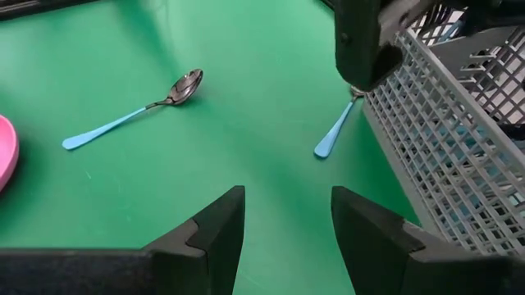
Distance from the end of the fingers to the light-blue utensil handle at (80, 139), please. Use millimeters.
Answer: Approx. 340 mm.
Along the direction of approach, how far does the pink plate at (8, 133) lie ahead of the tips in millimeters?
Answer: Approx. 212 mm.
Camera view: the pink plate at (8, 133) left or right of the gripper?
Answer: Left.
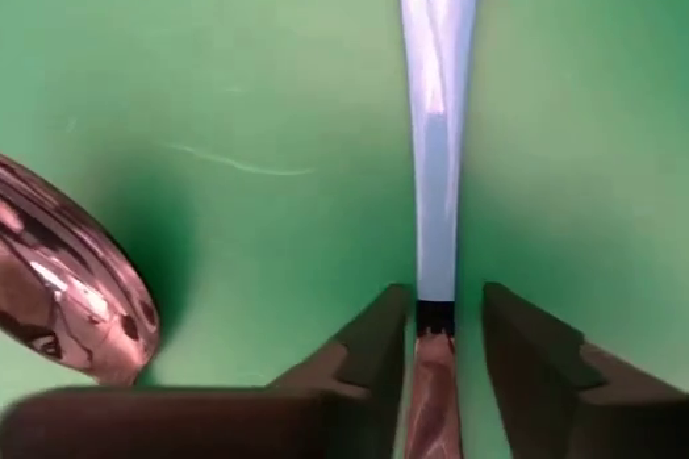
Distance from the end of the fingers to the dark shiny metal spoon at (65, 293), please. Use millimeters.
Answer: Approx. 88 mm.
